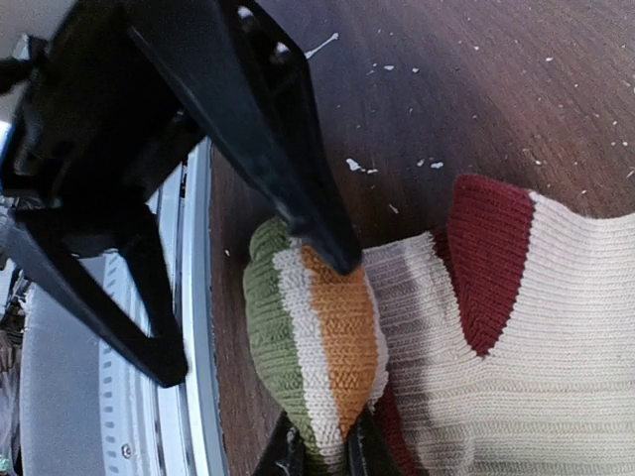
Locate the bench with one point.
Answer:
(476, 90)

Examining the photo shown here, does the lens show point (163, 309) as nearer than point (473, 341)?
No

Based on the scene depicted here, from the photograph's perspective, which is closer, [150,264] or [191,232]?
[150,264]

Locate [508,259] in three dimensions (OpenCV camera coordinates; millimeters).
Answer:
(46, 6, 75)

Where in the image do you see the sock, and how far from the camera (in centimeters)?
(555,327), 7.3 centimeters

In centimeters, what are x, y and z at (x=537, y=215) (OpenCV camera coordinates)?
(5.2, -0.5, 7.0)

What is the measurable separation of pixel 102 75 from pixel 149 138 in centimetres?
3.8

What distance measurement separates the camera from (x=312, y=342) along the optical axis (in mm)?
75

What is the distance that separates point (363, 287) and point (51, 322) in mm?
442

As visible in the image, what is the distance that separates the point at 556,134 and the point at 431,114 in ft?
0.172

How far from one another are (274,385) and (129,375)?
16.5cm

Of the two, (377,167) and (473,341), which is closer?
(473,341)

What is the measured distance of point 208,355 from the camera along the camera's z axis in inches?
6.12

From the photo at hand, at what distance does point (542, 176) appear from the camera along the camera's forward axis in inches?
3.82

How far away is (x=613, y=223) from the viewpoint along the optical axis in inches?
2.94

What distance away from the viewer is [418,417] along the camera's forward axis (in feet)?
0.274

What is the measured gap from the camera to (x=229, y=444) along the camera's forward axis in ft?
0.421

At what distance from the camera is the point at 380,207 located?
0.421 ft

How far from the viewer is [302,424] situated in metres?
0.070
